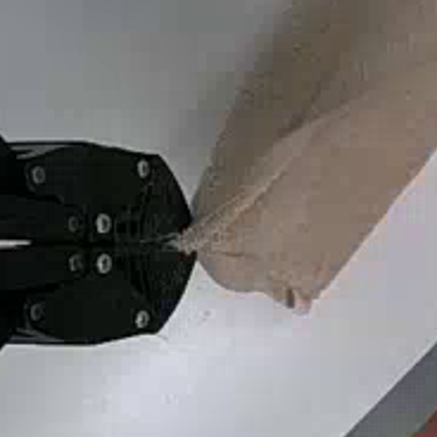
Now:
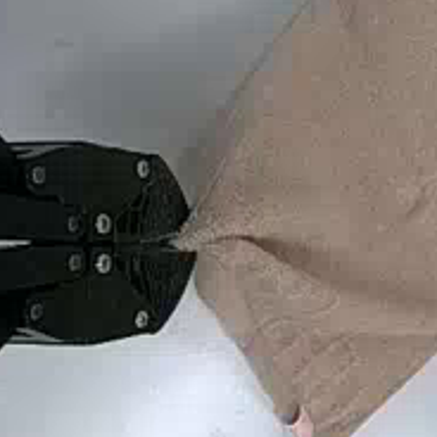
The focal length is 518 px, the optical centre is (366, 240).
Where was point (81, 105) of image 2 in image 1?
out of view
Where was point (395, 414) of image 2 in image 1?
[335, 308]
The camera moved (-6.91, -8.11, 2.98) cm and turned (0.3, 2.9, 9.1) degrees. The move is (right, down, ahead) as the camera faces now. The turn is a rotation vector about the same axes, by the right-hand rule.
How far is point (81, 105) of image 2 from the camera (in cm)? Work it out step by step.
In image 1: out of view, so can't triangulate
Depth ≈ 22.9 cm
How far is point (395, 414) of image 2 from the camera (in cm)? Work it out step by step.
In image 1: (335, 308)
Lens distortion: small
Without the rotation = (335, 308) rotated by (-0.3, -2.9, -9.1) degrees = (320, 317)
Shift in y = 317 - 414 = -97 px
Pixels from centre = 317 - 240 = 77 px
Depth = (focal length · move down - pixels from centre · move ahead) / shift = (518 · (-8.11) - 77 · 2.98) / (-97) = (-4200.98 - 229.46) / (-97) = -4430.44 / (-97) = 45.7 cm
